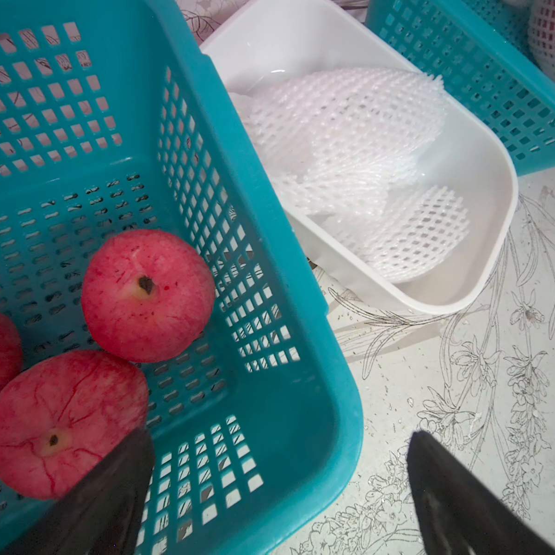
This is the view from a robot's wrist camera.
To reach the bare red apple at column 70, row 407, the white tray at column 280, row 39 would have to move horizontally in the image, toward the left.
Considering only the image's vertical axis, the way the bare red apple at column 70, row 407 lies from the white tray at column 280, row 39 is down.
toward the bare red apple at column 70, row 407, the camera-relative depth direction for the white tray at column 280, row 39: closer
